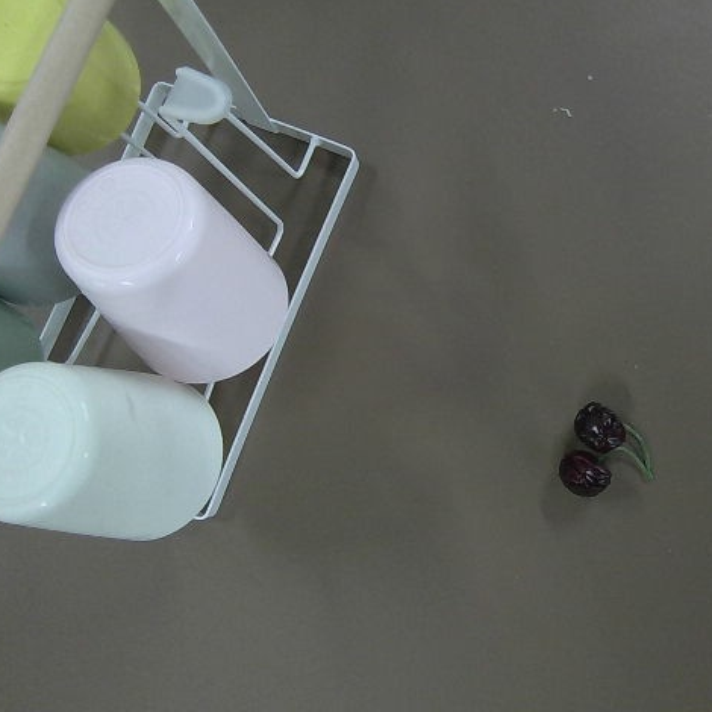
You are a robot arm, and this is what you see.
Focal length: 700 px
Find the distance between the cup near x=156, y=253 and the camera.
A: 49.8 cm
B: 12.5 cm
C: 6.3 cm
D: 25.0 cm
D
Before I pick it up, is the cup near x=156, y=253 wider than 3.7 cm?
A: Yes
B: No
A
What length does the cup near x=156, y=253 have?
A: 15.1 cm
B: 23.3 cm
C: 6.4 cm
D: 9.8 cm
D
